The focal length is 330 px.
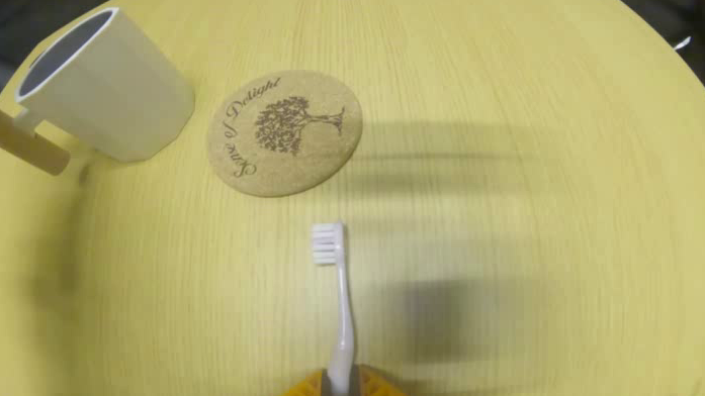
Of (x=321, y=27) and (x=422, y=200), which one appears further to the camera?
(x=321, y=27)

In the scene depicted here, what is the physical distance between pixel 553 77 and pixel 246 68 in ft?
0.742

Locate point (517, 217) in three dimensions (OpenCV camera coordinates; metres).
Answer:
(0.091, 0.008, 0.169)

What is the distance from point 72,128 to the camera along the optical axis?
5.93 inches

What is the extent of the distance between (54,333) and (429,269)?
301 millimetres

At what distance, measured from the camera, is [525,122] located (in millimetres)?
190

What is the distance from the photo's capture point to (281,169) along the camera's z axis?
7.61 inches

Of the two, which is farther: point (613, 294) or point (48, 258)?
point (48, 258)

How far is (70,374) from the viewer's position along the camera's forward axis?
0.517 feet

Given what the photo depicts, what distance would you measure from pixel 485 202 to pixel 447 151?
39mm

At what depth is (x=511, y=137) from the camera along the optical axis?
187mm

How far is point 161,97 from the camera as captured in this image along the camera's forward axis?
7.43 inches

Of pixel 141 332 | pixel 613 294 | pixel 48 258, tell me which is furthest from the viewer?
pixel 48 258

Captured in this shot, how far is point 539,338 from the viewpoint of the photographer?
0.144 m

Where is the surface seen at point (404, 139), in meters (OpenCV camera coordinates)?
(0.030, -0.040, 0.193)

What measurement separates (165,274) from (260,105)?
0.456 feet

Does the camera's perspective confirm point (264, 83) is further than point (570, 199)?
Yes

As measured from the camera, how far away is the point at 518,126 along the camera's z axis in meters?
0.189

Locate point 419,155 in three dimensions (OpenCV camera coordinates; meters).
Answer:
(0.038, -0.029, 0.188)

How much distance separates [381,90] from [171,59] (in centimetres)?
20.4

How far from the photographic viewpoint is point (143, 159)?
0.696ft

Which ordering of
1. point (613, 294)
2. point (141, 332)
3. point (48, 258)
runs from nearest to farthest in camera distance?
1. point (613, 294)
2. point (141, 332)
3. point (48, 258)

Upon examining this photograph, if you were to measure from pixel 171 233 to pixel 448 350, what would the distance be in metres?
0.181
